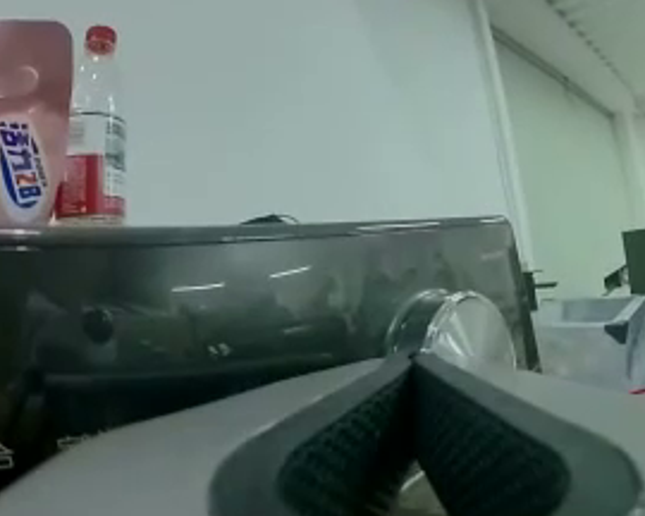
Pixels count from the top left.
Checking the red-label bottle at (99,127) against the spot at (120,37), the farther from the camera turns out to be the spot at (120,37).
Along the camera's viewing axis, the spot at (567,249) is 2.22 metres out.
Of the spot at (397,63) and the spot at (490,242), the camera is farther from the spot at (397,63).
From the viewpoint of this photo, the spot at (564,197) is 2.27 metres away.
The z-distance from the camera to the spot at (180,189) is 0.81 metres.
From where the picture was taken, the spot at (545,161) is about 2.15 metres away.
